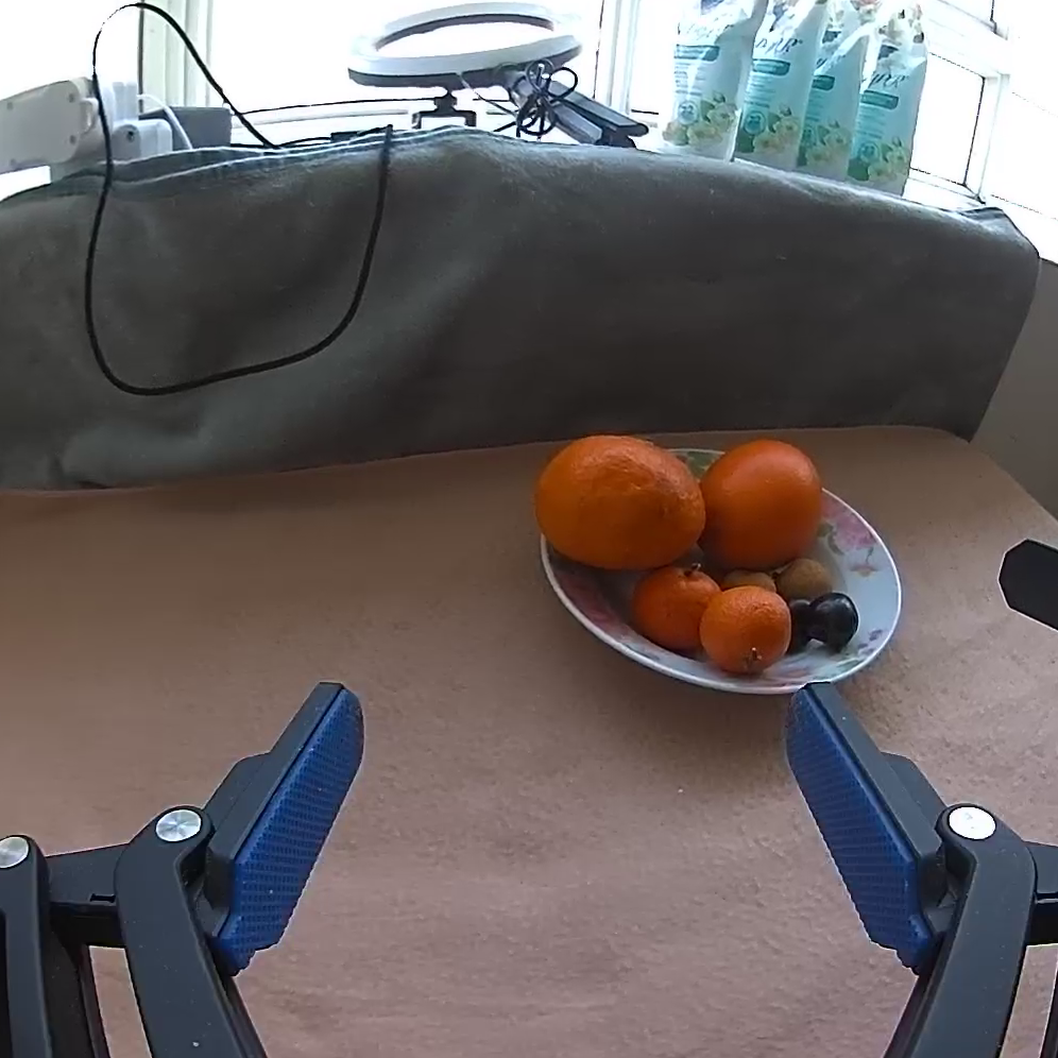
Is the gripper opening of 0.03 metres too narrow to fit around the large orange at [614, 502]?
A: No B: Yes
B
To get to the floral white plate at [862, 569] in this view, which way must the large orange at [614, 502] slide, left or right?
A: right B: left
A
